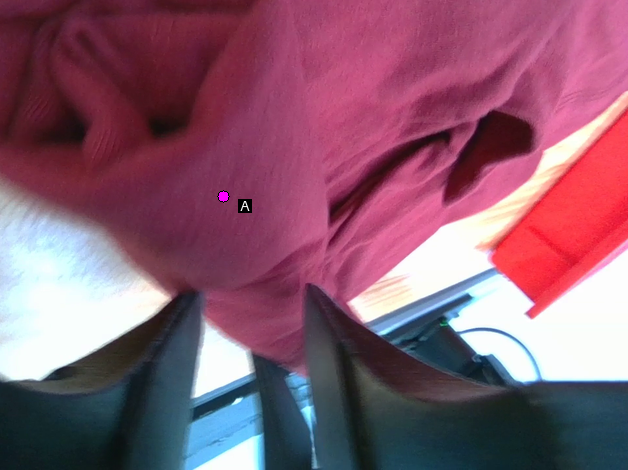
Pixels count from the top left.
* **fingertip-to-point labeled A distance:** 5 cm
